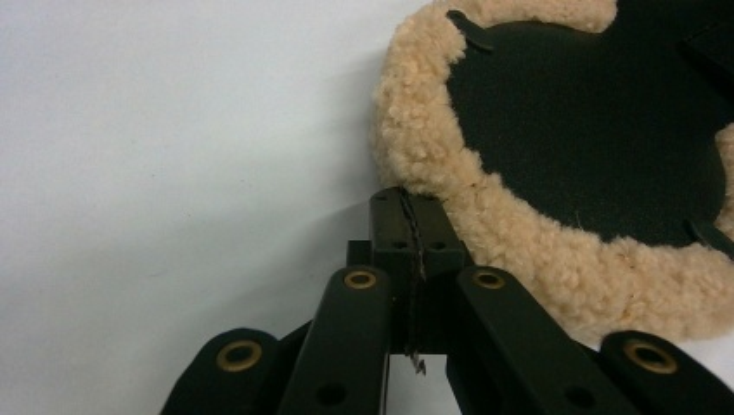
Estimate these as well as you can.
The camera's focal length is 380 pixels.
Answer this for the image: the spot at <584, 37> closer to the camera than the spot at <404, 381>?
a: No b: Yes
a
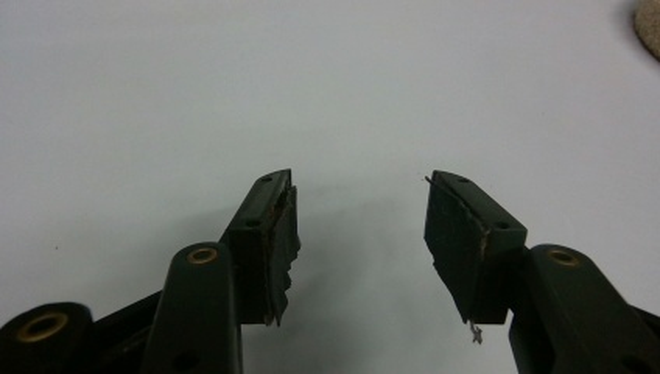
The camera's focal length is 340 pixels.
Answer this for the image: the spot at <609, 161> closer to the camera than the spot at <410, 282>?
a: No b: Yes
a
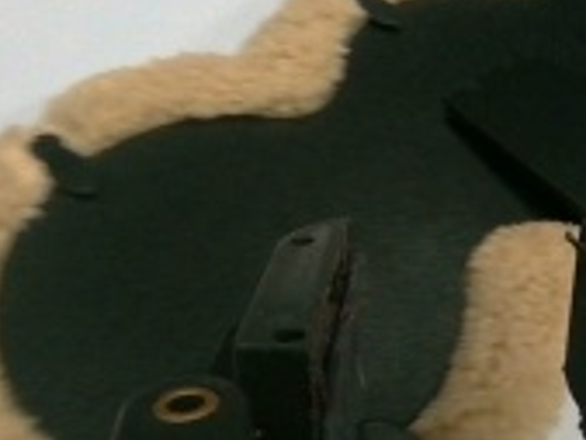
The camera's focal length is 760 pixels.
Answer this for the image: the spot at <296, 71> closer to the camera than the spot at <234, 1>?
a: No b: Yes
b
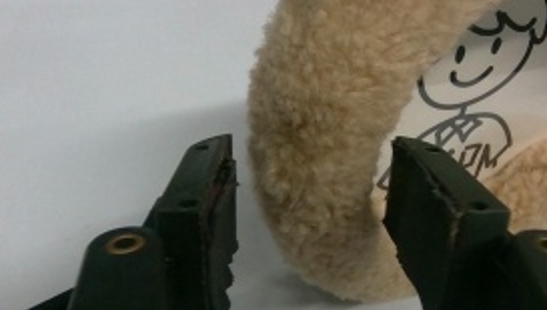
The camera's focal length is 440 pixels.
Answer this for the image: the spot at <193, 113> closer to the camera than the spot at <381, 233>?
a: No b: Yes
a
